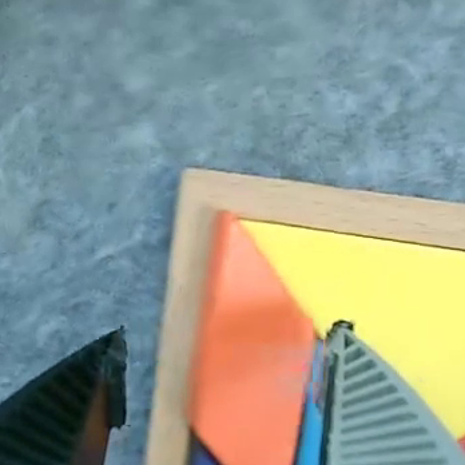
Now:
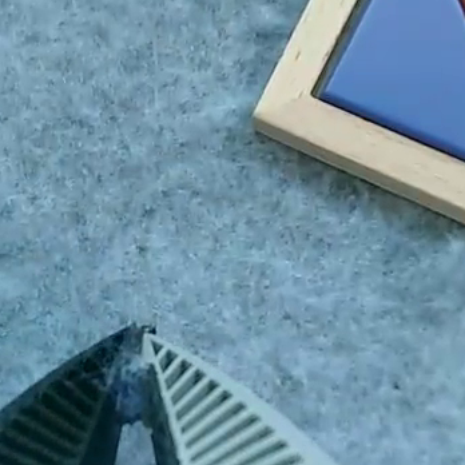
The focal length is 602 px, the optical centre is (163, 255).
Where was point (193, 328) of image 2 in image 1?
out of view
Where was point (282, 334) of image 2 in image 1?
out of view
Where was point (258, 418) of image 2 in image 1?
on the gripper
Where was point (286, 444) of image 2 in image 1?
on the gripper
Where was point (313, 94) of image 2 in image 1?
out of view
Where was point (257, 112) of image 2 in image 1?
out of view
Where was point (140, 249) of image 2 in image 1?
out of view
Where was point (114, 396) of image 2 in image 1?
on the gripper
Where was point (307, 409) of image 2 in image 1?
out of view
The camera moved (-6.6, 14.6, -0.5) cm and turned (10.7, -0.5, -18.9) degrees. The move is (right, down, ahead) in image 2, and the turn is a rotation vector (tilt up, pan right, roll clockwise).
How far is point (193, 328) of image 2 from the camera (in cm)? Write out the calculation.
Match in image 1: out of view, so can't triangulate
Estimated depth: about 13.6 cm
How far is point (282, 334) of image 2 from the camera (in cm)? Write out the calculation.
Match in image 1: out of view, so can't triangulate
Estimated depth: about 13.4 cm
